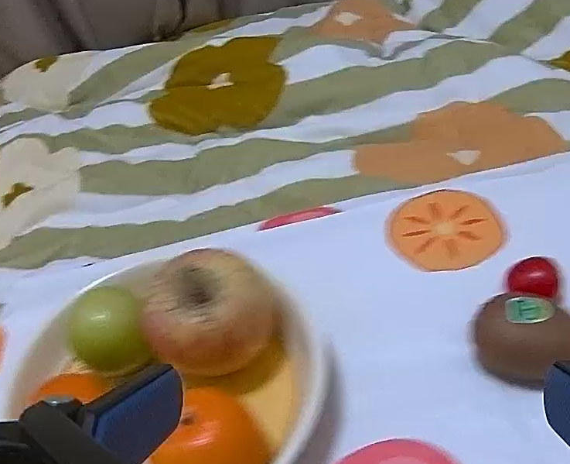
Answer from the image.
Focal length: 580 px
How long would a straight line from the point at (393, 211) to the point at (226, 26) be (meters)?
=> approximately 0.96 m
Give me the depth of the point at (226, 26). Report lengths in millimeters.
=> approximately 1244 mm
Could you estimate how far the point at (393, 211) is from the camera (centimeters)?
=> approximately 42 cm
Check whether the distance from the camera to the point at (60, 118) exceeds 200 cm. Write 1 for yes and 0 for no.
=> 0
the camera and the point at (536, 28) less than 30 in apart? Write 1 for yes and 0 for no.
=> 0
